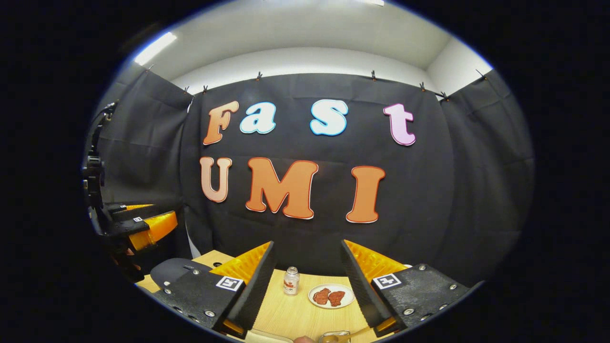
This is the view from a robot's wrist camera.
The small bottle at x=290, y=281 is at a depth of 43 centimeters.
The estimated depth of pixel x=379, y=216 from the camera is 63 centimeters.
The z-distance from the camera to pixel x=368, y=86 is 70 centimeters.
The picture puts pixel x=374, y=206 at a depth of 64 centimeters.
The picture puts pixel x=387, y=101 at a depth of 67 centimeters.
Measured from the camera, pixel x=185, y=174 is 77 centimeters away.
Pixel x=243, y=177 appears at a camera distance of 74 centimeters.
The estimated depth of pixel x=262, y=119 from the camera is 75 centimeters.
